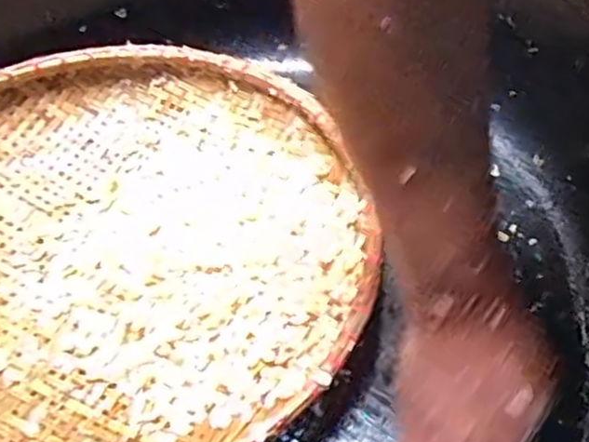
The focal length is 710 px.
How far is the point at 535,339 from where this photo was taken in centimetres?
37.8

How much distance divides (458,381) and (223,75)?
33.6 cm

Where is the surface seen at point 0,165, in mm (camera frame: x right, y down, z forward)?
(-226, -46, 585)

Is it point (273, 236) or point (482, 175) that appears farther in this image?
point (273, 236)

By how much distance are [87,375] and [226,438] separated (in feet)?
0.358

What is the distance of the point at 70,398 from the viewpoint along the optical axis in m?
0.489

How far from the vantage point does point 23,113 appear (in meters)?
0.601

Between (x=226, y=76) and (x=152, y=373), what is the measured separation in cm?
24.9

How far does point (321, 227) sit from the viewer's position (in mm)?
528

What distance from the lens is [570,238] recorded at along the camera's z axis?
52.8cm

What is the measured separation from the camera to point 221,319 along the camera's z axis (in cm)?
47.6

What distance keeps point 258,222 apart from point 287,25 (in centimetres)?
22.8

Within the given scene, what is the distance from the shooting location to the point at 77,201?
23.11 inches

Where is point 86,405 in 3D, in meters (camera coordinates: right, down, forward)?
(-0.128, 0.114, 0.486)

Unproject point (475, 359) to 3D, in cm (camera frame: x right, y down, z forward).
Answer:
(9.8, 7.3, 37.9)

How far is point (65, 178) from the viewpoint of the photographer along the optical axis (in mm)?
596

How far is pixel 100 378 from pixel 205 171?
171mm

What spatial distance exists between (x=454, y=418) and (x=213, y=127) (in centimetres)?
33.0

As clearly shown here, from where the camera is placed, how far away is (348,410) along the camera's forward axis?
1.565ft
